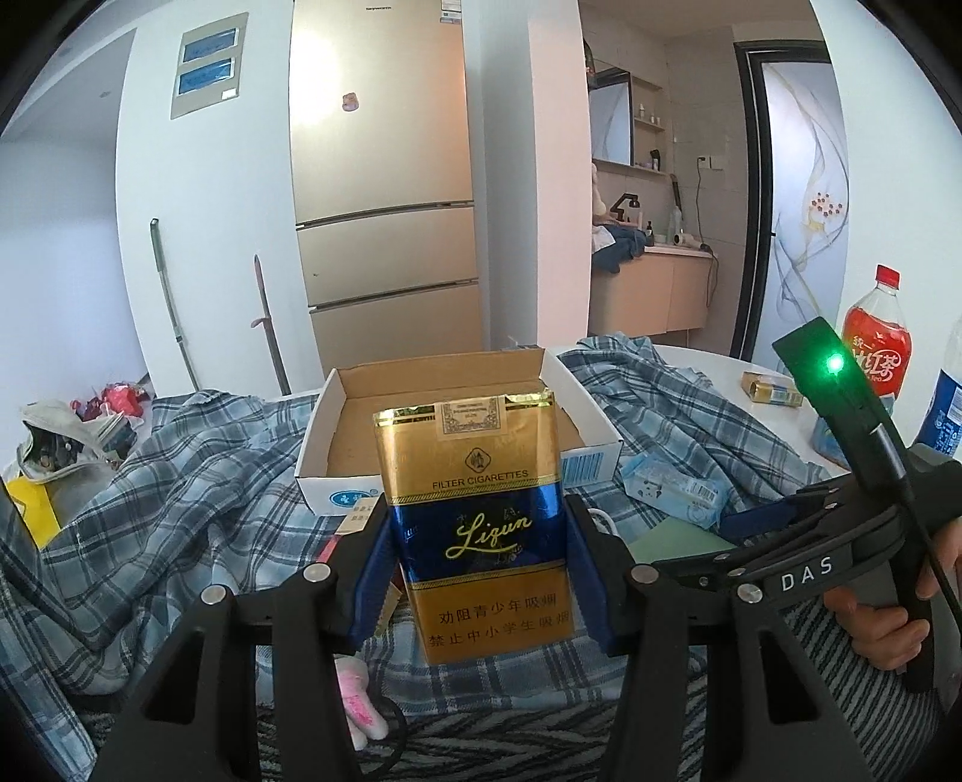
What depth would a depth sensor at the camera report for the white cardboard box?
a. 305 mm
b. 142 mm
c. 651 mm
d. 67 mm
a.
